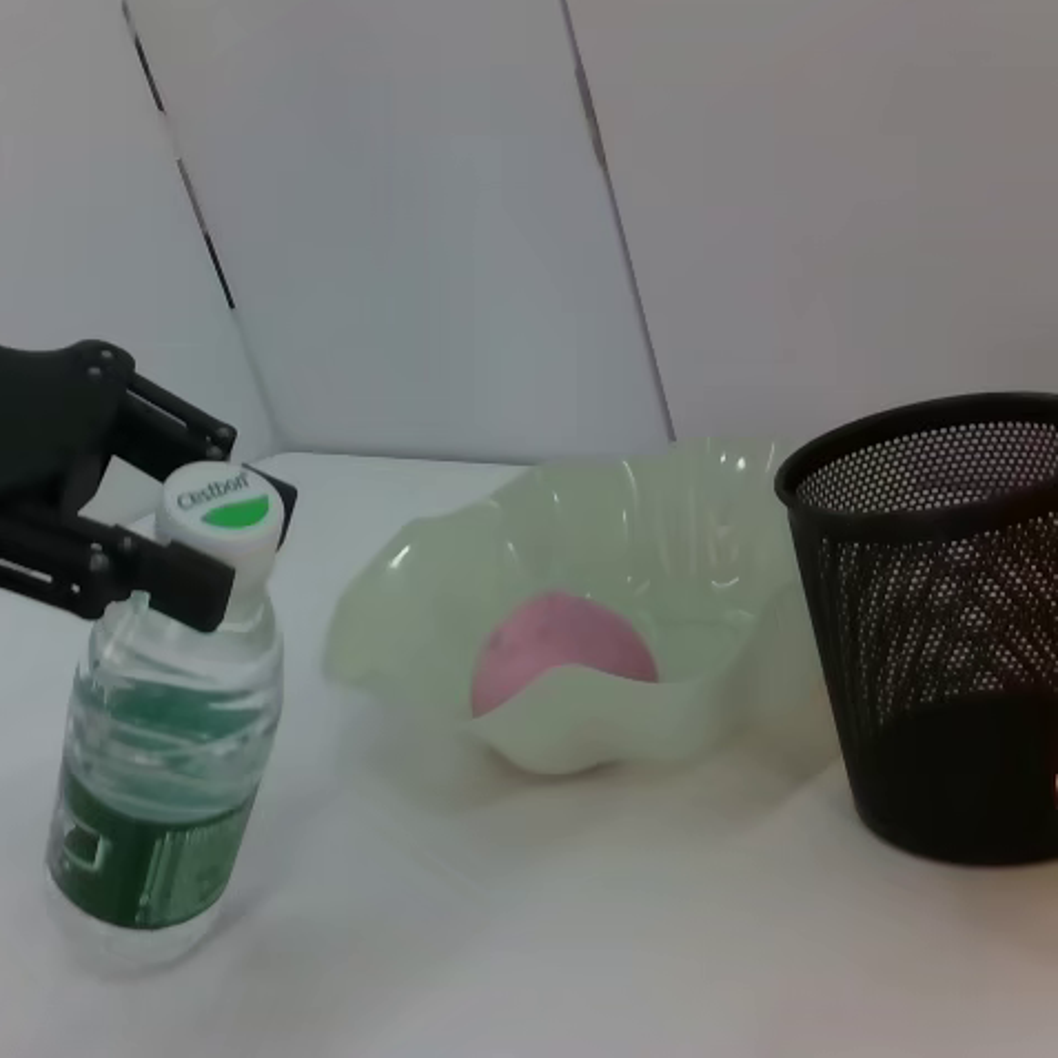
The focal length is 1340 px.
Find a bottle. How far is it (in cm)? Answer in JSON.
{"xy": [167, 792], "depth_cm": 37.3}
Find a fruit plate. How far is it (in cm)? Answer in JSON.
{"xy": [418, 606], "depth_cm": 55.0}
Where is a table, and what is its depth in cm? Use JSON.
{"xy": [529, 926], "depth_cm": 39.4}
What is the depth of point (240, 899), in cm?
45.8
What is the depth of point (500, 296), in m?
0.763
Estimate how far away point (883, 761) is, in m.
0.367
